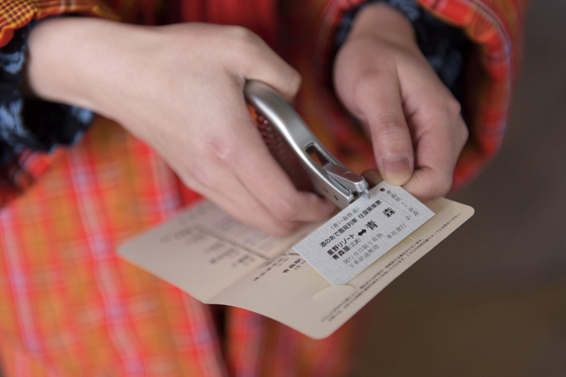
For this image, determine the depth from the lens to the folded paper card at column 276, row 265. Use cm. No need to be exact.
33 centimetres
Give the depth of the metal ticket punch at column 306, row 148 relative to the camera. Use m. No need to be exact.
0.34 metres
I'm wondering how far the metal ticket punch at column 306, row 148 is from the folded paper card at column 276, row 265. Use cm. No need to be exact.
6 centimetres
